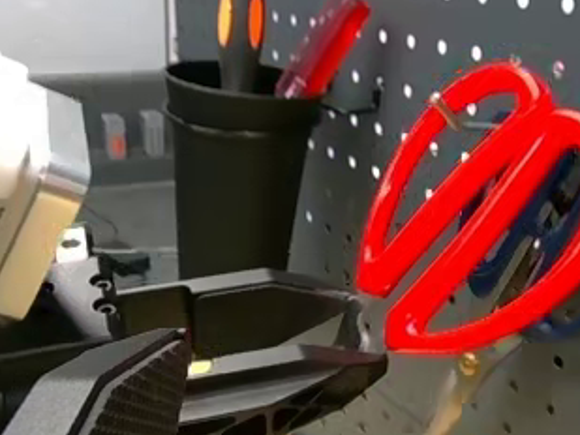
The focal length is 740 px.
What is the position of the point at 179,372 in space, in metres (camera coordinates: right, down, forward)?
(-0.015, 0.021, 0.100)

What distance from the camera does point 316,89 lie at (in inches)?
15.61

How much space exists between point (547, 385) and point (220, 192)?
204 millimetres

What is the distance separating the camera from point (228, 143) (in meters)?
0.404

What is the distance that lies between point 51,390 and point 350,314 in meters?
0.153

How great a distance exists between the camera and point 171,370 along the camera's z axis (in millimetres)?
97

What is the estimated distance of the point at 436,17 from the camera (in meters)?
0.354

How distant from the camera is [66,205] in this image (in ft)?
0.483

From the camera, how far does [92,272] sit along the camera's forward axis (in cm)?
22.0

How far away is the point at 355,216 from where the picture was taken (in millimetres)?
472

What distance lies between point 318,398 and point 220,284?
59 mm

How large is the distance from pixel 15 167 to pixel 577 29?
21.3 centimetres

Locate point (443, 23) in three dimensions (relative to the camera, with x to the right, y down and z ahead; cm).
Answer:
(7.3, -9.2, 35.0)

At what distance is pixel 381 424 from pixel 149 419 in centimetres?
44.1

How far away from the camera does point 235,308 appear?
23.1 centimetres

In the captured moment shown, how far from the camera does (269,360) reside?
18.5cm

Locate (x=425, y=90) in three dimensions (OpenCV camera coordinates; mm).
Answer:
(70, -65, 378)
